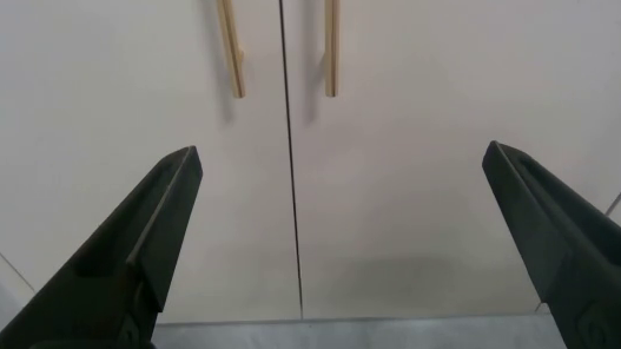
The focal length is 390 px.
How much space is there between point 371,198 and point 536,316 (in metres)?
0.550

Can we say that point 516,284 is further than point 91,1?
Yes

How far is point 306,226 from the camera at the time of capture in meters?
0.473

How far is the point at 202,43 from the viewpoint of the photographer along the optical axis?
0.304 metres

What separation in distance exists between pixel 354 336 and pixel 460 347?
0.664 ft

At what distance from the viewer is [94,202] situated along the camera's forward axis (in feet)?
1.383

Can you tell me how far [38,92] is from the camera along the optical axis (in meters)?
0.326

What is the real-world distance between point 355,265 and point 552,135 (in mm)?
294

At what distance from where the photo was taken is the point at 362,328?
2.470 ft

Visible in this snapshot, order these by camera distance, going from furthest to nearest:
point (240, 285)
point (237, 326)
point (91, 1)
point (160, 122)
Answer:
point (237, 326)
point (240, 285)
point (160, 122)
point (91, 1)

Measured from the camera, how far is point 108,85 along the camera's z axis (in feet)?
1.068

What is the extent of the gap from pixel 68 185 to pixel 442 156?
1.289 feet

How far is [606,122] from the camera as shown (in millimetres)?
379

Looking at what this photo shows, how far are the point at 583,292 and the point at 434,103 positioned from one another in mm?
292

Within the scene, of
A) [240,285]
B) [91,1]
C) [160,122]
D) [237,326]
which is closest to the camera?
[91,1]

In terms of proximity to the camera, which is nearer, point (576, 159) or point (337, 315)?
point (576, 159)

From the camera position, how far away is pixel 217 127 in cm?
36.2

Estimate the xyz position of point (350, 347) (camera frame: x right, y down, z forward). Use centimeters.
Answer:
(7.6, 33.1, 73.1)

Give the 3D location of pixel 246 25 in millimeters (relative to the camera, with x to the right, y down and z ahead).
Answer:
(-49, -115, 297)

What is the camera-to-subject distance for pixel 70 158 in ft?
1.239

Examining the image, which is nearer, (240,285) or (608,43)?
(608,43)

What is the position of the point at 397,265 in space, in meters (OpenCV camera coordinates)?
(0.124, 0.130, 0.546)

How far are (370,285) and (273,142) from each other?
314mm
